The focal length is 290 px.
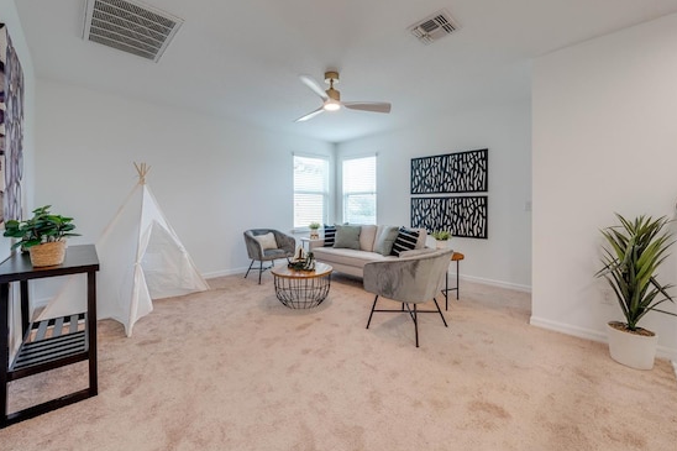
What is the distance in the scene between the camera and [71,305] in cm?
272

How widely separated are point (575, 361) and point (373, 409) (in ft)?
5.34

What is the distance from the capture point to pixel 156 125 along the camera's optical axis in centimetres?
414

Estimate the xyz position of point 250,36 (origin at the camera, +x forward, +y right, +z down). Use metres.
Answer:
(2.41, -0.74, -1.60)

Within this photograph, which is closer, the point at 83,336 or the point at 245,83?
the point at 83,336

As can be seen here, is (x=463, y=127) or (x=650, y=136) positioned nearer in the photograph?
(x=650, y=136)

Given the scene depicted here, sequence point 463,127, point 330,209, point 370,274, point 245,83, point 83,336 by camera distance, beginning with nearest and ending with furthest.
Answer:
point 83,336 → point 370,274 → point 245,83 → point 463,127 → point 330,209

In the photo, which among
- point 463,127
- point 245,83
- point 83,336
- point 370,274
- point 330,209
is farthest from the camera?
point 330,209

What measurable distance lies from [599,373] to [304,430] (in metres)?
2.04

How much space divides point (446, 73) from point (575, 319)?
2675 millimetres

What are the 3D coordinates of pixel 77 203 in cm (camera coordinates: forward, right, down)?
(364, -317, -28)

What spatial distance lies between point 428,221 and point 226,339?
348 cm

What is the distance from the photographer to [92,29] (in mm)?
2346

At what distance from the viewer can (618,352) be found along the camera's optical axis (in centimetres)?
218

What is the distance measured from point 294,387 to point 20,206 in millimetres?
2574

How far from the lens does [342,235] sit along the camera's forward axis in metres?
4.84

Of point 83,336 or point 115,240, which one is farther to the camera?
point 115,240

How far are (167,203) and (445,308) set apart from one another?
4025mm

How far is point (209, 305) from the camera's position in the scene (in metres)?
3.49

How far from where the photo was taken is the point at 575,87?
250 centimetres

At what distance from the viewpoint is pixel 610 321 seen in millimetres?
2413

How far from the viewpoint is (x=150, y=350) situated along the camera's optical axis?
2.47 metres

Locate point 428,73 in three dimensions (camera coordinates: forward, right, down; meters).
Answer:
(3.04, 0.96, -1.63)
